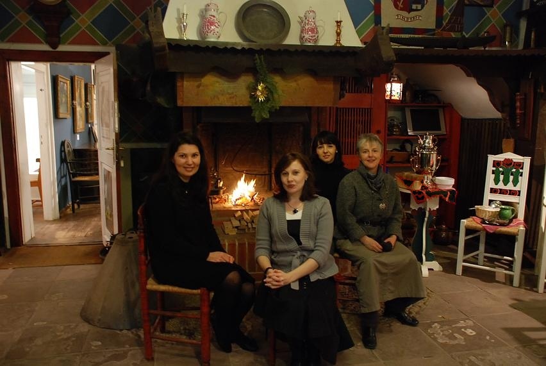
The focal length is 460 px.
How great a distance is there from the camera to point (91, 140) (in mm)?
7711

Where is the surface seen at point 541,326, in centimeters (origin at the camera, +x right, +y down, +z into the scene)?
(161, 86, 274)

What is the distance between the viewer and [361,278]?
249cm

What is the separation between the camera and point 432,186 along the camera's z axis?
12.0 feet

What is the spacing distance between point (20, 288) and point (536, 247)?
13.5 ft

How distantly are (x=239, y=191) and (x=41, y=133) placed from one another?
9.77 feet

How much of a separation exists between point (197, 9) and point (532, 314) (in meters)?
3.02

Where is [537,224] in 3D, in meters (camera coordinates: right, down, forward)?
(2.26, 0.35, 3.91)

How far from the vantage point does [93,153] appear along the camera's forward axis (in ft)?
20.9

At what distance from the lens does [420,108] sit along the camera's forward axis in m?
4.86

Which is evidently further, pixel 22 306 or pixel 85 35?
pixel 85 35

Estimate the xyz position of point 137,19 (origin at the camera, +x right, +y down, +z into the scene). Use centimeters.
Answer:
(-116, -140, 392)

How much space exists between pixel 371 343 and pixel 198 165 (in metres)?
1.35

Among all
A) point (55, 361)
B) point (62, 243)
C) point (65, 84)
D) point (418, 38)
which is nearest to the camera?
point (55, 361)

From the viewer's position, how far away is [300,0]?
11.2 ft

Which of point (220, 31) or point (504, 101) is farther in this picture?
point (504, 101)

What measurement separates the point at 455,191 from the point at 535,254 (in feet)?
3.16

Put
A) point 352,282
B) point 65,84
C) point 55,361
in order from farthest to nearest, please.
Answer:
1. point 65,84
2. point 352,282
3. point 55,361

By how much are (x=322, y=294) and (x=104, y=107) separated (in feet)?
9.02

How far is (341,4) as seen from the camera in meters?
3.46

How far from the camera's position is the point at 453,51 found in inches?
142

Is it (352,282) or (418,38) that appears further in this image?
(418,38)

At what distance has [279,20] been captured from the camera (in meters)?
3.34
